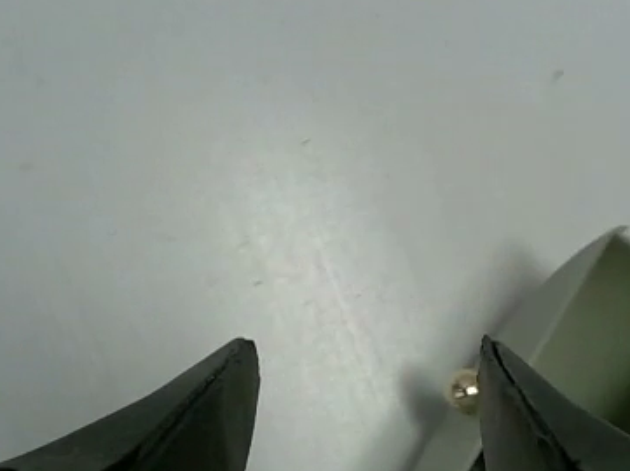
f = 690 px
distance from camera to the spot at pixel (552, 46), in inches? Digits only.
17.7
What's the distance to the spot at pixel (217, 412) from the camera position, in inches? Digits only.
4.6
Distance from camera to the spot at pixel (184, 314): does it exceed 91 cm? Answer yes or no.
No.
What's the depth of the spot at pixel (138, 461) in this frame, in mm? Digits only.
85
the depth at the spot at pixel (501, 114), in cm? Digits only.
43.6
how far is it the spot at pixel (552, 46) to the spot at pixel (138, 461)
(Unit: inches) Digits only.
17.2
